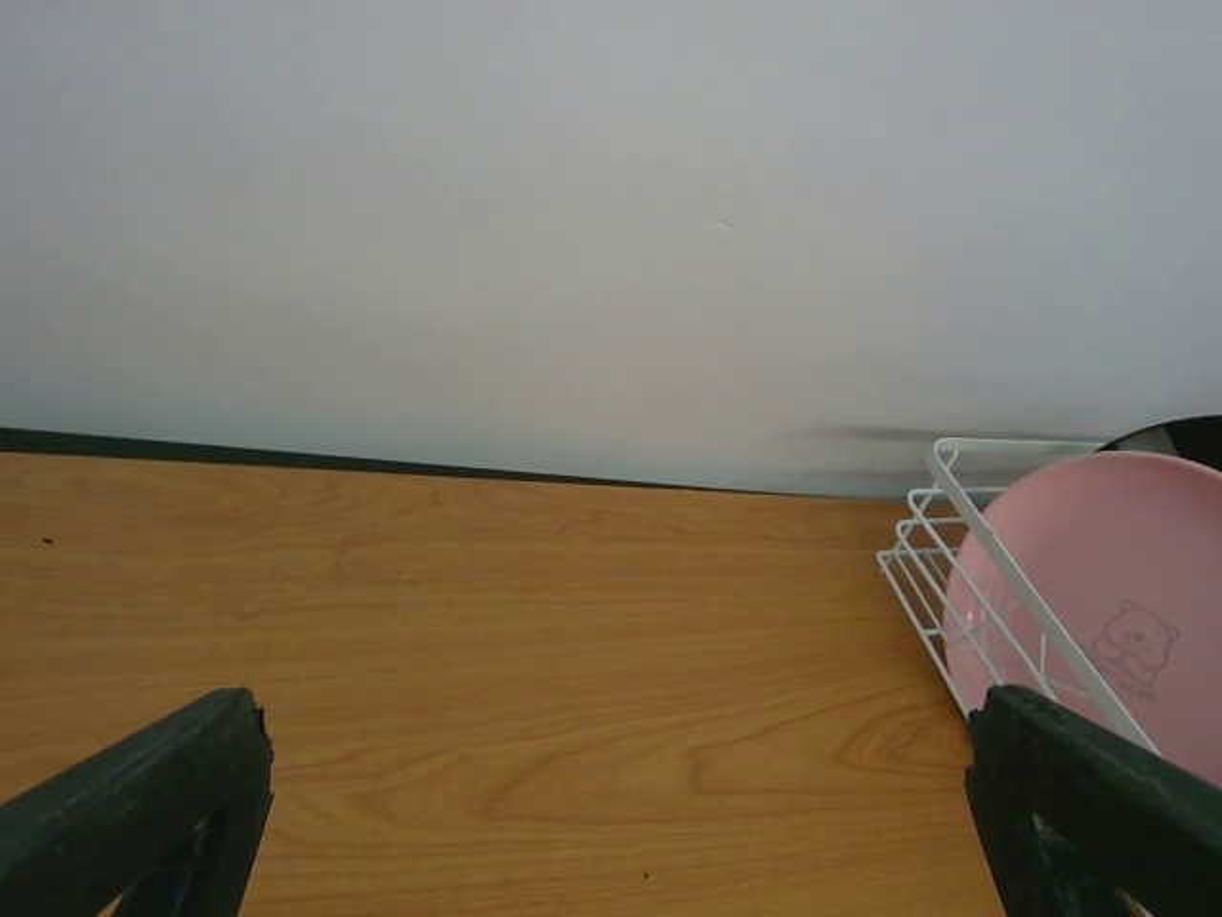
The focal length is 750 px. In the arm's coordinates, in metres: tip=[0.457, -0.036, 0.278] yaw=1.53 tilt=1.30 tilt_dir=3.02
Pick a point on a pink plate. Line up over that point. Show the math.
Pink plate: at (1108, 575)
Where the gripper would land: below the picture
Offset right in the picture ~ 0.312 m
Offset up in the picture ~ 0.210 m
Picture right, in the arm's axes = (cos(yaw), sin(yaw)) = (cos(1.53), sin(1.53)) = (0.041, 0.999)
Picture up, in the arm's axes = (-sin(yaw), cos(yaw)) = (-0.999, 0.041)
Move = offset right * picture right + offset up * picture up = 0.312 * (0.041, 0.999) + 0.210 * (-0.999, 0.041) = (-0.197, 0.320) m
Goal = tip + move = (0.457, -0.036) + (-0.197, 0.320) = (0.260, 0.284) m
Length of the move = sqrt((-0.197)**2 + 0.320**2) = 0.376 m
Lined up to begin with (within 0.02 m)? 0.376 >= 0.02, so no
